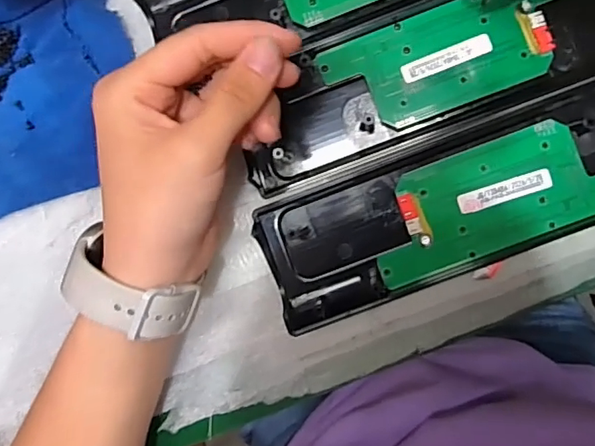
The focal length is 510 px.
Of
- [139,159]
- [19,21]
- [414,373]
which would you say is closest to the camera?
[139,159]

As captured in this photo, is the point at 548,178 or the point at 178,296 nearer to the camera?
the point at 178,296

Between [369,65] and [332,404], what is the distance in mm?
287

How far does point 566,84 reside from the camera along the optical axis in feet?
0.849

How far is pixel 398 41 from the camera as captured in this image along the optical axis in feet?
0.872

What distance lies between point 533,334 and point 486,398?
0.361 feet

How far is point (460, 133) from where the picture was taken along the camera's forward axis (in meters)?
0.269

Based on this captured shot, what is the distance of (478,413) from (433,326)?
4.21 inches

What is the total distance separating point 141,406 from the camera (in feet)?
0.862

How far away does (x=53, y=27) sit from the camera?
29.3cm

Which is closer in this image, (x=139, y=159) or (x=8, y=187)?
(x=139, y=159)

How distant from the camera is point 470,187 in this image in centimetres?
26.3

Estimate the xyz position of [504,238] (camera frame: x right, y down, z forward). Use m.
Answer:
(0.108, 0.007, 0.262)

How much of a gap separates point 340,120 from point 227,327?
12.8 centimetres

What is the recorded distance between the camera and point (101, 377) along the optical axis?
0.769ft

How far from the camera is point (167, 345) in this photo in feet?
0.839

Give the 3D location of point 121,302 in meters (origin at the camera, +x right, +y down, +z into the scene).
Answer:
(-0.071, 0.031, 0.222)

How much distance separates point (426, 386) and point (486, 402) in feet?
0.150

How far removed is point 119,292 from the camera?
0.223 meters

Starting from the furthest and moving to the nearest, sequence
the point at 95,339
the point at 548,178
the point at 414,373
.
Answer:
1. the point at 414,373
2. the point at 548,178
3. the point at 95,339

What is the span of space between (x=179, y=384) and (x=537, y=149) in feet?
0.766

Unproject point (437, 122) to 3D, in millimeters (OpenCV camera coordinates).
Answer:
(76, -54, 267)

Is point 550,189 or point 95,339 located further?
point 550,189
